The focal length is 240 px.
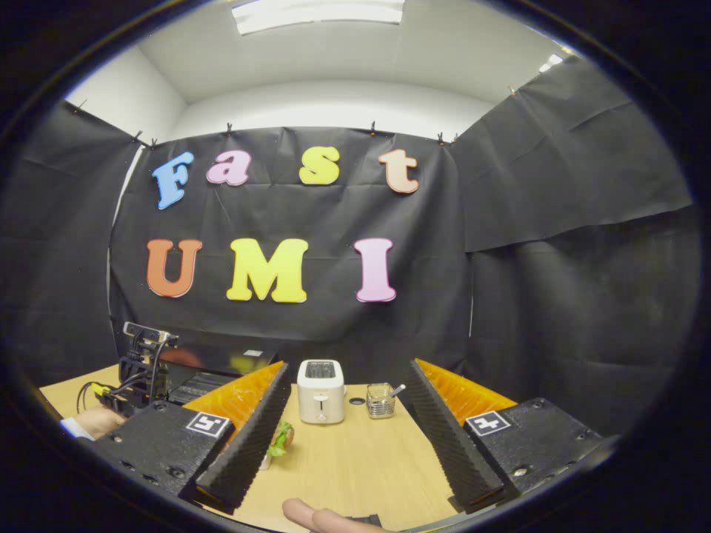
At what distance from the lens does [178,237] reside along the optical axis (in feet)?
3.019

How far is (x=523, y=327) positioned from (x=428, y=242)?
0.592m

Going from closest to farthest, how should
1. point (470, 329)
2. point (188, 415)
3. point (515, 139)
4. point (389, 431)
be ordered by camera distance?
point (188, 415)
point (389, 431)
point (515, 139)
point (470, 329)

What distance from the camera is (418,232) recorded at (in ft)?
3.396

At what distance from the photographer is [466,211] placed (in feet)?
3.330

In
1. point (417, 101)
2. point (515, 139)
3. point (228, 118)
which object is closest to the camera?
point (515, 139)

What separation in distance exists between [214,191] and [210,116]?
87.5cm

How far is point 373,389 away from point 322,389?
0.215 metres

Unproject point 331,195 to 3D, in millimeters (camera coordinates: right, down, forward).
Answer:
(-109, -376, 1063)

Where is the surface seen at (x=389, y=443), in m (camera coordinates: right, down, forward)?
(0.096, 0.502, 0.435)

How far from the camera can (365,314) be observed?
97.1cm

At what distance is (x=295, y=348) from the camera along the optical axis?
3.029 ft

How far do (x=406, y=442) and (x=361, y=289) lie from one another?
0.692m

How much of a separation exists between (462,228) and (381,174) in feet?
1.603

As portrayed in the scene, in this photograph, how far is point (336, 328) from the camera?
94.9 cm

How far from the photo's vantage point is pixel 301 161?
42.19 inches

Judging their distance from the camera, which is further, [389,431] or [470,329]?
[470,329]

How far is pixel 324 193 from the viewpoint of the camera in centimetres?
106.1

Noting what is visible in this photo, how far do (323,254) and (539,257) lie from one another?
0.856 m

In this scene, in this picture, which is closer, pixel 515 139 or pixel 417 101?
pixel 515 139

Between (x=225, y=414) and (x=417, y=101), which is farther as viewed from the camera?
(x=417, y=101)

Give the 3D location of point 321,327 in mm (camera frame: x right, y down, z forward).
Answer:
(-138, 288, 947)

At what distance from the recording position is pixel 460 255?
1.015 metres
